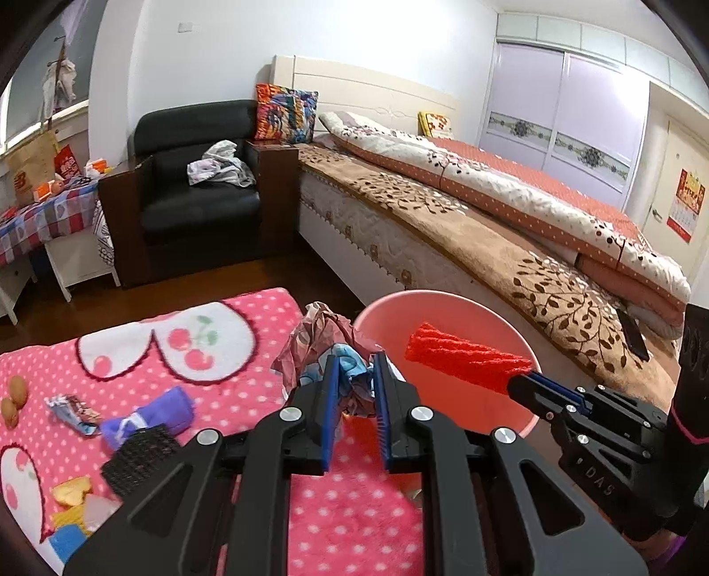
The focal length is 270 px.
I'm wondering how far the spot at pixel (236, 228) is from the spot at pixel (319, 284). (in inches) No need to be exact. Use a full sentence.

Measured in 3D, the distance from the spot at pixel (319, 284) to the spot at pixel (236, 228) is 18 in.

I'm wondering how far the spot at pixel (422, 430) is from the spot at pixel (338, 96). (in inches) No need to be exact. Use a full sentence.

Measured in 3D, the distance from the spot at pixel (338, 96) to the spot at pixel (422, 430) is 77 in.

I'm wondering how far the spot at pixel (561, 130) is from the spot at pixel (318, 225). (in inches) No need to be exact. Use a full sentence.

Measured in 3D, the distance from the spot at pixel (318, 225) to the spot at pixel (561, 130) is 99 in.

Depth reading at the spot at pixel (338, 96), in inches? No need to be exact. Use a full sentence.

The estimated depth of the spot at pixel (338, 96) from the camera is 59 in.

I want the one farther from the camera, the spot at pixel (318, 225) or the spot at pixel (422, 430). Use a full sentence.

Looking at the spot at pixel (318, 225) and the spot at pixel (422, 430), the one further back is the spot at pixel (318, 225).

